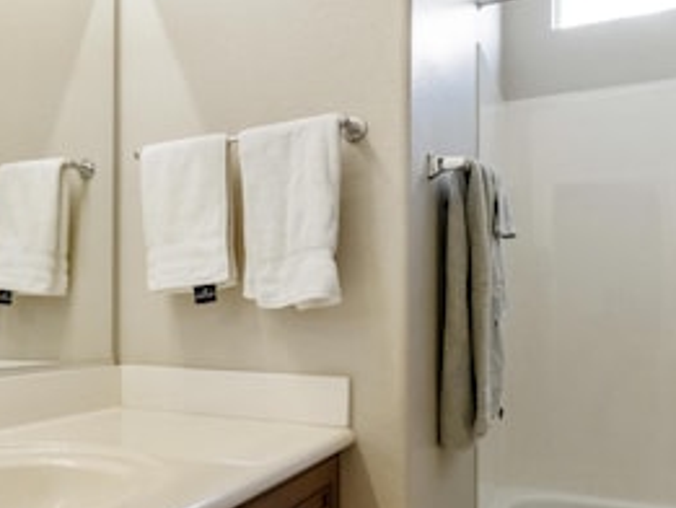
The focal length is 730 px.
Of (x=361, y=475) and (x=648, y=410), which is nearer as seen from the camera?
(x=361, y=475)

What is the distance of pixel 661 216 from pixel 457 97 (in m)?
1.21

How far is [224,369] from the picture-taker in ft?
5.06

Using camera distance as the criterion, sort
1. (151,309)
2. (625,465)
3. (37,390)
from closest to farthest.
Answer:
(37,390) < (151,309) < (625,465)

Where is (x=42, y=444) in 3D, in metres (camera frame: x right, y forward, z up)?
(-0.51, 1.17, -0.33)

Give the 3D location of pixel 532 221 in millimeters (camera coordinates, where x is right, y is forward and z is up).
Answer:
(666, 3015, 98)

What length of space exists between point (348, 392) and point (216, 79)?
72 centimetres

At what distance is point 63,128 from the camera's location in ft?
5.25

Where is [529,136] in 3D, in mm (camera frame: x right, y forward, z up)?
(652, 3050, 411)

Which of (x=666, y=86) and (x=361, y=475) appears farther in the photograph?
(x=666, y=86)

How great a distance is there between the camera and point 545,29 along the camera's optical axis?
3.09 meters

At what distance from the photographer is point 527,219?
3.02 meters

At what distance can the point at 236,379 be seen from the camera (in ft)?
4.98

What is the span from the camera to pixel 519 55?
3107 millimetres

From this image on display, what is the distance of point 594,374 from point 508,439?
1.21 ft

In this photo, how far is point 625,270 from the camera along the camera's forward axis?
115 inches

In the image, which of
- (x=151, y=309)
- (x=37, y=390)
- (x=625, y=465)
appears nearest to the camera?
(x=37, y=390)

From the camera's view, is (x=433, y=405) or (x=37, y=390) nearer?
(x=37, y=390)

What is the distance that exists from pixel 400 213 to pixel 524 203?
165cm

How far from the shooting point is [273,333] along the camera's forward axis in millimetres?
1522

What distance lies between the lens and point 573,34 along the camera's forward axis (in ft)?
10.1

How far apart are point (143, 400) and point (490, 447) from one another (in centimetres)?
150

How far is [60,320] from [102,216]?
278 mm
